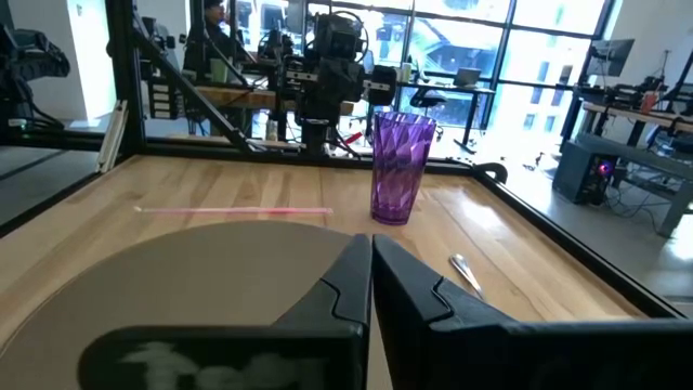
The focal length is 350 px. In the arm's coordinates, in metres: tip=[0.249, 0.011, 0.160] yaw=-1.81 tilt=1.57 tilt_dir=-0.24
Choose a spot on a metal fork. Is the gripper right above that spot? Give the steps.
Metal fork: pixel (458, 261)
Going straight down, the gripper lands: below the picture
Error right in the picture ~ 0.147 m
Error up in the picture ~ 0.295 m
Picture right, in the arm's axes = (cos(yaw), sin(yaw)) = (cos(-1.81), sin(-1.81)) = (-0.237, -0.972)
Picture up, in the arm's axes = (-sin(yaw), cos(yaw)) = (0.972, -0.237)
Move = error right * picture right + error up * picture up = 0.147 * (-0.237, -0.972) + 0.295 * (0.972, -0.237) = (0.252, -0.213) m
Target = tip + move = (0.249, 0.011) + (0.252, -0.213) = (0.501, -0.202) m
Length of the move = sqrt(0.252**2 + (-0.213)**2) = 0.330 m
Lined up (within 0.02 m)? 0.330 >= 0.02, so no
